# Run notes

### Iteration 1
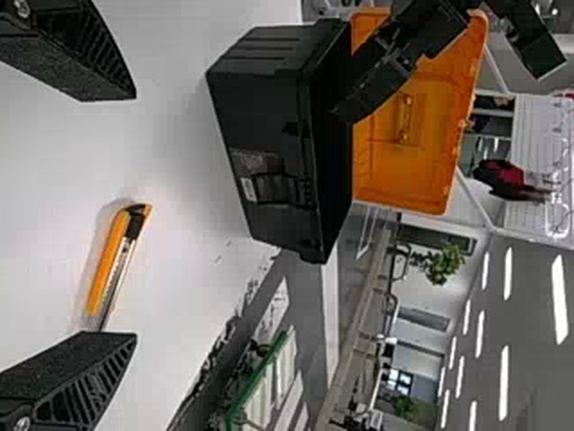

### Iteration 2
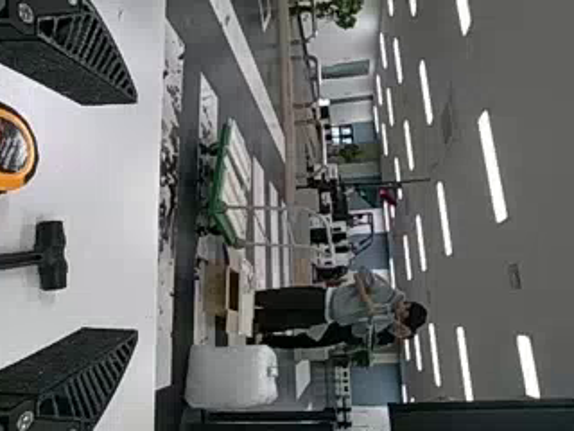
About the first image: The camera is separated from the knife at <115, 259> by 396 millimeters.
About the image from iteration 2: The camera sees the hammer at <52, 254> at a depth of 390 millimeters.
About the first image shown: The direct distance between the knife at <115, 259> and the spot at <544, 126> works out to 1563 millimeters.
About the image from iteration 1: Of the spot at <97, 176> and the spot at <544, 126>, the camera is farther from the spot at <544, 126>.
